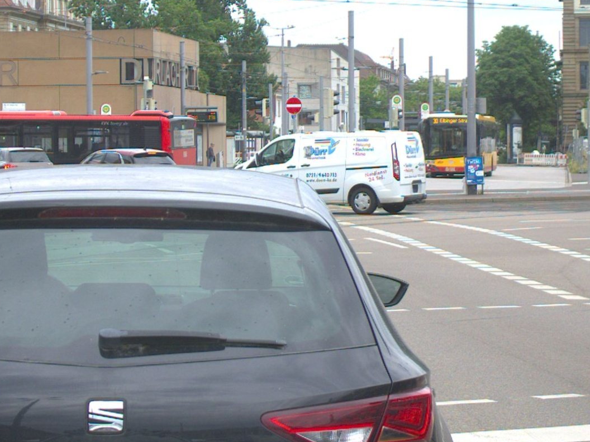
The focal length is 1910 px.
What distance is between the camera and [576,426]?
11032 mm

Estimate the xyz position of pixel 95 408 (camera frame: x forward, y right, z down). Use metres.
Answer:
(4.18, -0.43, 0.41)

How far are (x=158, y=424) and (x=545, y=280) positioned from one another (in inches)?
756

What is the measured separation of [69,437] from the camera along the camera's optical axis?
4.22 metres

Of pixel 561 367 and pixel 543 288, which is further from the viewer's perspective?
pixel 543 288

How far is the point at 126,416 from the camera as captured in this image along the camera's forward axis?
13.7 ft

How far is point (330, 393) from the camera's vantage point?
175 inches

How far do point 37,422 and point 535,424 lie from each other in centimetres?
704

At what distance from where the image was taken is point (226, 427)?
13.7ft

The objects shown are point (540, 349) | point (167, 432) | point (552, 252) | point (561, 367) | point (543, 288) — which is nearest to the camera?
point (167, 432)

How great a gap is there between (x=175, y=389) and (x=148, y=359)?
11cm

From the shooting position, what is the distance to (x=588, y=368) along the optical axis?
46.1 feet

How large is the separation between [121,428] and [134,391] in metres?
0.09

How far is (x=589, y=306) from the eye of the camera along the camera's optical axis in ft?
65.4

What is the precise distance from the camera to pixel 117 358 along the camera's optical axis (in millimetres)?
4263

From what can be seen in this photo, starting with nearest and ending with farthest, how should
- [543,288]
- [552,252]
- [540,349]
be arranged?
[540,349] < [543,288] < [552,252]

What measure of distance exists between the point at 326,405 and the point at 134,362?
441 millimetres

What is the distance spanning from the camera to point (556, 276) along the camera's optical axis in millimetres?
24005

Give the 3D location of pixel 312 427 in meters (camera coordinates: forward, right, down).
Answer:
(4.26, 0.04, 0.45)

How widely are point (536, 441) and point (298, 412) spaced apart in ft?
20.4

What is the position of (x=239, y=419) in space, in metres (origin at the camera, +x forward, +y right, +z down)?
(4.21, -0.12, 0.43)

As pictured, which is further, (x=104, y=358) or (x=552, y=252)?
(x=552, y=252)

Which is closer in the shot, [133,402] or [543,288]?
[133,402]
